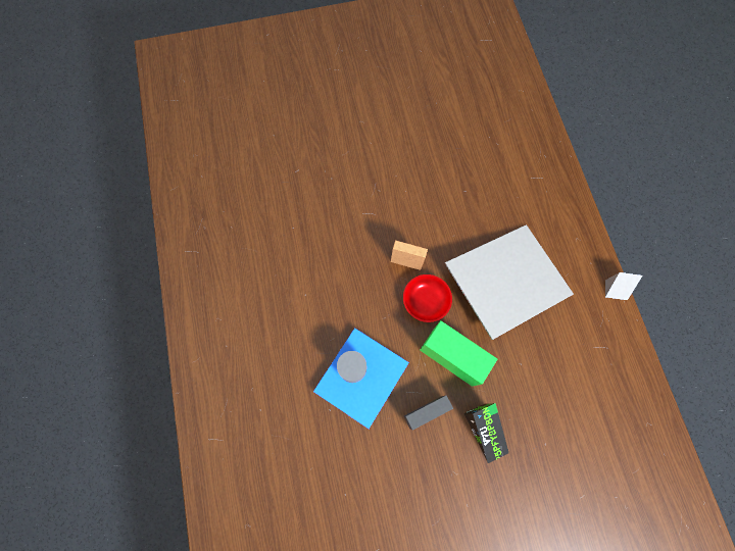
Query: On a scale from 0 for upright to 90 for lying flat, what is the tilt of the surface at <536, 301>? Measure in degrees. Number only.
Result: 78
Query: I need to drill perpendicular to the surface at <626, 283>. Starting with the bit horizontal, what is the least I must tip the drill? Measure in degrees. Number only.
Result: 34
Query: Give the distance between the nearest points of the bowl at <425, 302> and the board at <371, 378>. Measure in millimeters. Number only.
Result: 73
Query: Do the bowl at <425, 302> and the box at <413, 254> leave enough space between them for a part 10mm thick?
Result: Yes.
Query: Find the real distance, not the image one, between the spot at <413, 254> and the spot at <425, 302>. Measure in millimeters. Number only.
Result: 105
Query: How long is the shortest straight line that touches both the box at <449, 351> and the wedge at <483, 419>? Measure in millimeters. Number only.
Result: 36
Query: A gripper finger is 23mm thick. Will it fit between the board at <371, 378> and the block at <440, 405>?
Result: Yes.
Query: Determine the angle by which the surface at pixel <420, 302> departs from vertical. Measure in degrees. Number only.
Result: 89
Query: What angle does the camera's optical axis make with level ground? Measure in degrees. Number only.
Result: 74
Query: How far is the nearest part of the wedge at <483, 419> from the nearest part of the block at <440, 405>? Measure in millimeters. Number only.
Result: 29
